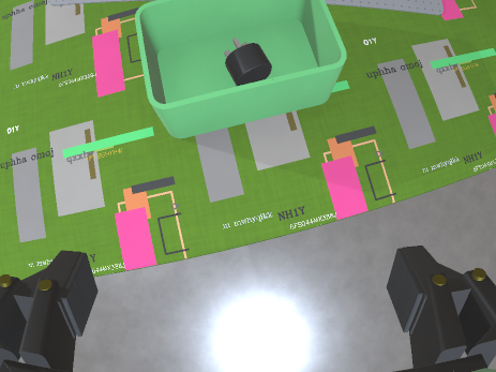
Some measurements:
the bin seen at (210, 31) horizontal offset from tool tip (centimeters; count left as positive) = 3.3
the charger horizontal offset from tool tip (centimeters; positive means left) = -0.9
point (356, 148) horizontal offset from tool tip (centimeters; positive means left) = -12.7
point (188, 249) horizontal offset from tool tip (centimeters; count left as positive) = 5.0
